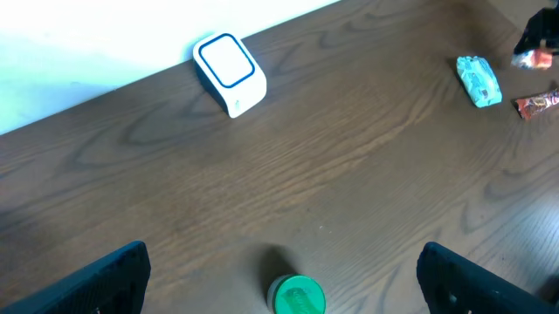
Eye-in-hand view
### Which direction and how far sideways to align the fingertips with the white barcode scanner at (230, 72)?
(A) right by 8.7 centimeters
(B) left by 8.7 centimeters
B

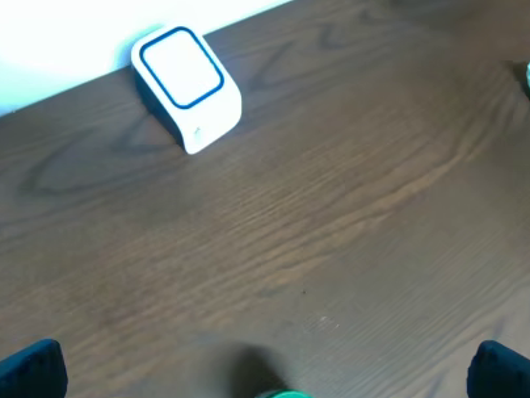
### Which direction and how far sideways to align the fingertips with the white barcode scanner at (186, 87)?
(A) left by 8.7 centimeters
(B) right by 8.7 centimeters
A

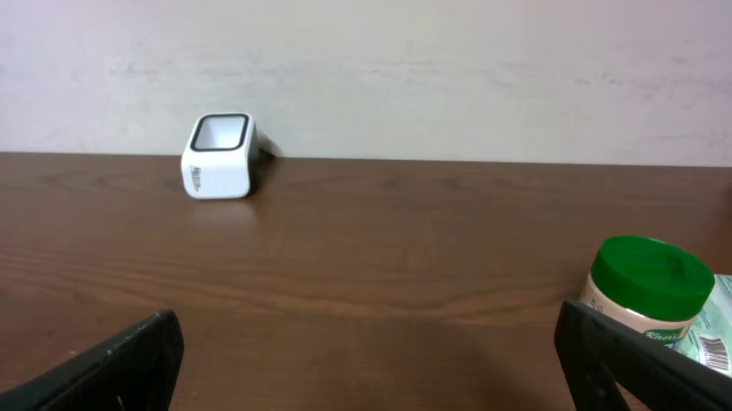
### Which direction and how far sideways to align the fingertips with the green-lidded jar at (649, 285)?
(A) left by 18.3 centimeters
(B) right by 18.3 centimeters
B

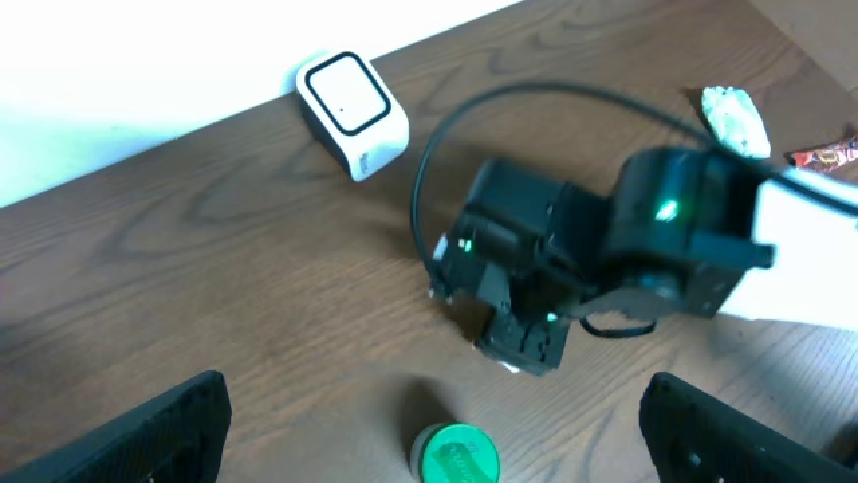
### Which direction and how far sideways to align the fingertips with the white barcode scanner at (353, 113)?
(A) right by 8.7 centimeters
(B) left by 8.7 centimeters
B

